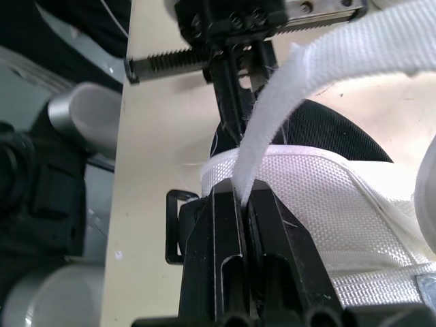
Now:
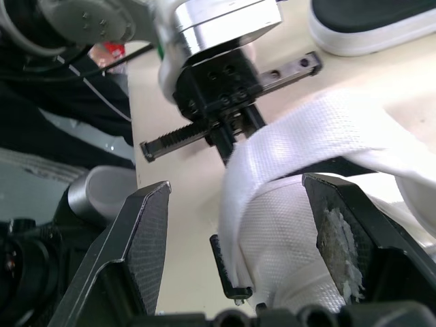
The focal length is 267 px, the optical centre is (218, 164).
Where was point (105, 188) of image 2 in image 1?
[91, 108]
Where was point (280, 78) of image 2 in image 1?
[311, 13]
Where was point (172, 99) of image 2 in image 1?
[174, 13]
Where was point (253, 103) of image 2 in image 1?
[270, 39]
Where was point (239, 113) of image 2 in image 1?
[250, 46]
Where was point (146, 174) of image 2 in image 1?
[131, 101]
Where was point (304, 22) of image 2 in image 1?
out of view
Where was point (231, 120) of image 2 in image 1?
[239, 54]
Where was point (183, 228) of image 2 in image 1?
[159, 169]
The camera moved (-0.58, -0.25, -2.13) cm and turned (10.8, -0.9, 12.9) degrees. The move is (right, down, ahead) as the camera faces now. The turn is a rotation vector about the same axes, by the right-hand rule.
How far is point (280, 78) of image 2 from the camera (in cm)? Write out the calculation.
Match in image 1: (311, 13)
Lens distortion: small
Without the rotation = (311, 13) rotated by (-10.8, 0.9, -12.9) degrees = (280, 57)
Parallax in y = 57 - 78 = -21 px
Pixels from centre = 57 - 164 = -107 px
Depth = (focal length × move down - pixels from centre × move ahead) / parallax = (267 × (-0.25) - (-107) × (-2.13)) / (-21) = (-66.75 - 227.91) / (-21) = -294.66 / (-21) = 14.0 cm
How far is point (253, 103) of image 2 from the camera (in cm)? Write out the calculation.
Match in image 1: (270, 39)
Lens distortion: small
Without the rotation = (270, 39) rotated by (-10.8, 0.9, -12.9) degrees = (249, 87)
Parallax in y = 87 - 103 = -16 px
Pixels from centre = 87 - 164 = -77 px
Depth = (focal length × move down - pixels from centre × move ahead) / parallax = (267 × (-0.25) - (-77) × (-2.13)) / (-16) = (-66.75 - 164.01) / (-16) = -230.76 / (-16) = 14.4 cm
